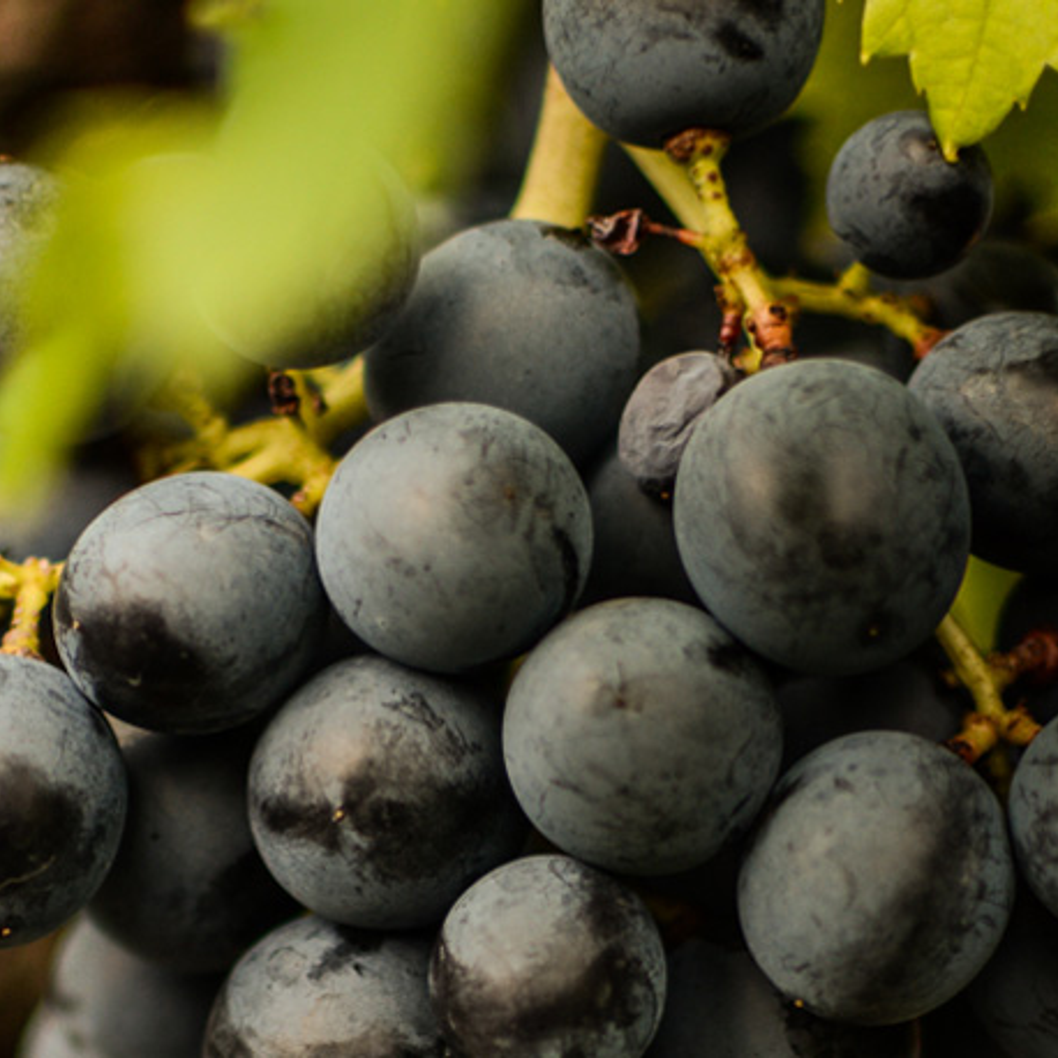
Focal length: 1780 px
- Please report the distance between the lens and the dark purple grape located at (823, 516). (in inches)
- around 3.4 inches
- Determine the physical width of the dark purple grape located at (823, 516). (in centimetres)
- around 1.5 centimetres
